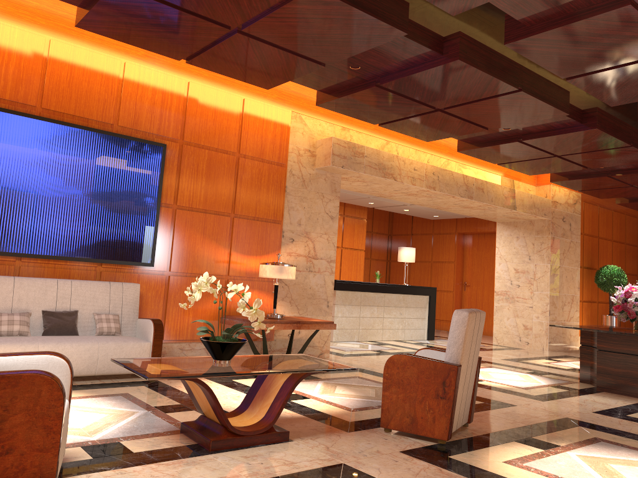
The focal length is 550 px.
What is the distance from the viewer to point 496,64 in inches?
223

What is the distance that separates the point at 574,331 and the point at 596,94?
773 centimetres

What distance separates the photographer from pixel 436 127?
296 inches

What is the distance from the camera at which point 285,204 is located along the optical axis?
773 cm

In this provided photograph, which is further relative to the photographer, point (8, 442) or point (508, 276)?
point (508, 276)

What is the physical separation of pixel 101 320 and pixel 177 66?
3.15 meters

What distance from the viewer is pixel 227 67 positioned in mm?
5860

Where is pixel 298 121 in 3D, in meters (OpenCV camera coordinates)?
(-0.30, -1.37, 7.94)

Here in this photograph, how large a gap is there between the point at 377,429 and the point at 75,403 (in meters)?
2.40

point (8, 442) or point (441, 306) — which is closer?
point (8, 442)

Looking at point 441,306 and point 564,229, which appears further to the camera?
point 441,306

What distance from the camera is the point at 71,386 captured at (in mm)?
3075

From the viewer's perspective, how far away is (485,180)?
10.8 metres

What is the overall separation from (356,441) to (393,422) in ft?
1.23

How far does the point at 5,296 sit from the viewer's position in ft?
17.1

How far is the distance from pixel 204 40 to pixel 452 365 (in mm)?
3633

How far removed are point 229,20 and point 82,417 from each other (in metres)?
3.38

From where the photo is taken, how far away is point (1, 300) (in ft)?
17.0

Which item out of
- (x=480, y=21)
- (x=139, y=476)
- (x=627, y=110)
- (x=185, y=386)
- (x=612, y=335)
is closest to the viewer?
(x=139, y=476)

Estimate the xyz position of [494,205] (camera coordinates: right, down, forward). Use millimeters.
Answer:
(3292, -211, 10363)

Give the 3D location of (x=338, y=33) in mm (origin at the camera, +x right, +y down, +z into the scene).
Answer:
(168, -1622, 4887)

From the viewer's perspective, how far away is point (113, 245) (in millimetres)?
6096

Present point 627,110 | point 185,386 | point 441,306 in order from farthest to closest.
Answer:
point 441,306
point 627,110
point 185,386
